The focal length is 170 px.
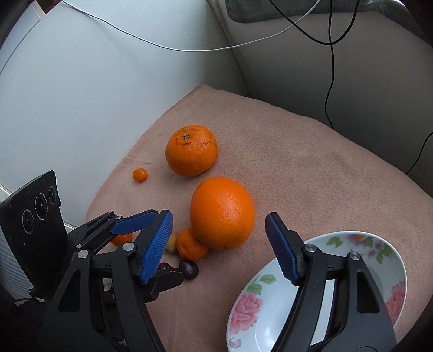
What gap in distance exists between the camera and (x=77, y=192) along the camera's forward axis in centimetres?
27.1

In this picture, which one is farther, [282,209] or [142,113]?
[142,113]

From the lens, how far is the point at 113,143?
0.969 feet

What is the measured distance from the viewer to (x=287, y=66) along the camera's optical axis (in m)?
0.283

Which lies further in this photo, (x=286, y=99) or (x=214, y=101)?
(x=286, y=99)

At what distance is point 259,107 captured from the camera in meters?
0.251

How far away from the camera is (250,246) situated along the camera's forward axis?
0.520 ft

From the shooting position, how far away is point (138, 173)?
268mm

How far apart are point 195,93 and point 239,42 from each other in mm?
177

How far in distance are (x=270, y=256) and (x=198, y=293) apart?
0.302ft

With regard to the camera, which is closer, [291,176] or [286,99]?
[291,176]

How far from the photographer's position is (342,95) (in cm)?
22.7

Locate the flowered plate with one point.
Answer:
(365,244)

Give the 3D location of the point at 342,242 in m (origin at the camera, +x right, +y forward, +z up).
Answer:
(0.105, 0.102, -0.060)

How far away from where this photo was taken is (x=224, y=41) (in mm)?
336

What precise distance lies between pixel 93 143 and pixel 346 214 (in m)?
0.417

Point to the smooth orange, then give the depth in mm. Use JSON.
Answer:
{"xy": [222, 213], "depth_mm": 136}

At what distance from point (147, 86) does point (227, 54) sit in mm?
233

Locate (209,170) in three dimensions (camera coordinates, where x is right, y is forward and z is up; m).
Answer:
(-0.011, 0.230, 0.000)
